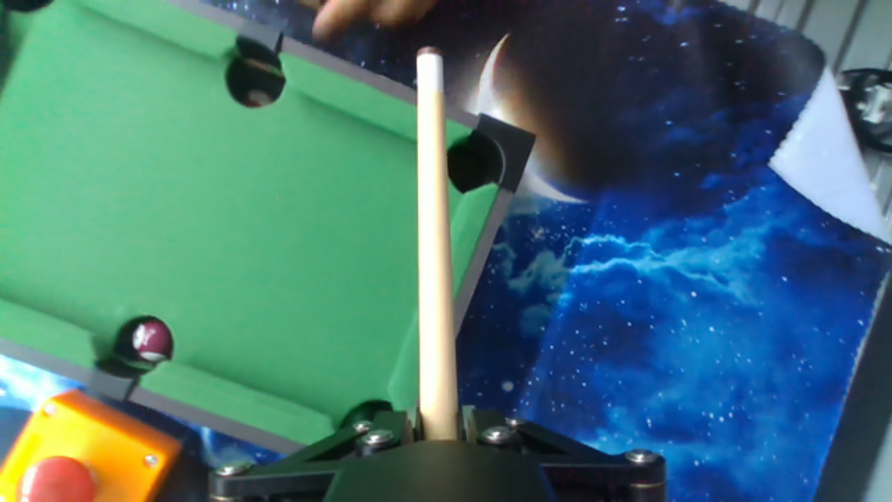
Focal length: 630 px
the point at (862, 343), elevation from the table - 0.0 cm
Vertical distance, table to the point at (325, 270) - 5.1 cm
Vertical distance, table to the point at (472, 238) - 6.8 cm
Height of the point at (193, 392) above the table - 6.7 cm
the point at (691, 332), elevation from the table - 0.0 cm
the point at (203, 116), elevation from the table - 5.1 cm
